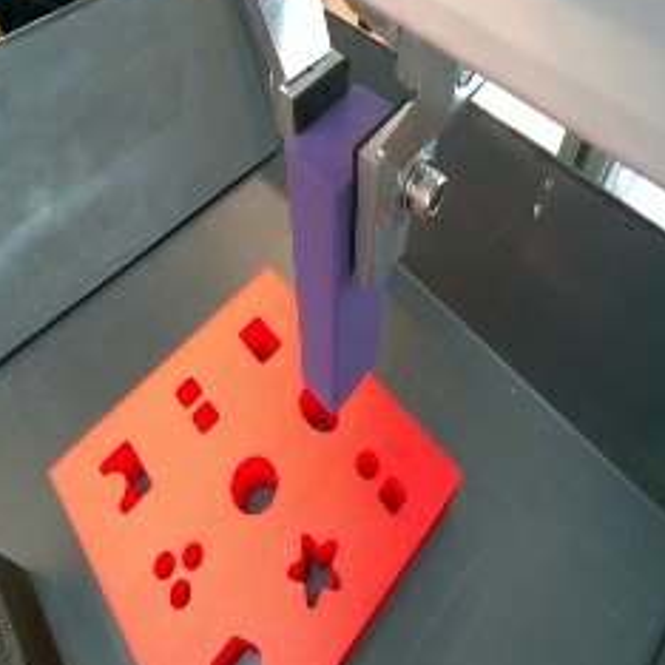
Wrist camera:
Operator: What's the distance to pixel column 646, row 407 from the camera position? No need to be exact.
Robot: approximately 0.35m
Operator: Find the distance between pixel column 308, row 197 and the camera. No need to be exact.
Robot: approximately 0.13m
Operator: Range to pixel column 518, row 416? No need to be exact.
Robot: approximately 0.42m
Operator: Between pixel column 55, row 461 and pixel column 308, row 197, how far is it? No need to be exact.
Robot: approximately 0.38m
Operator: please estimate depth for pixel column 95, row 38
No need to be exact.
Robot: approximately 0.45m
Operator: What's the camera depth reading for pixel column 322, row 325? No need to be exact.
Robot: approximately 0.16m
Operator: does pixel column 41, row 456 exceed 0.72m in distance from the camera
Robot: no
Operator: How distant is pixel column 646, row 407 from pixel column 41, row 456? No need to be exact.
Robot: approximately 0.52m
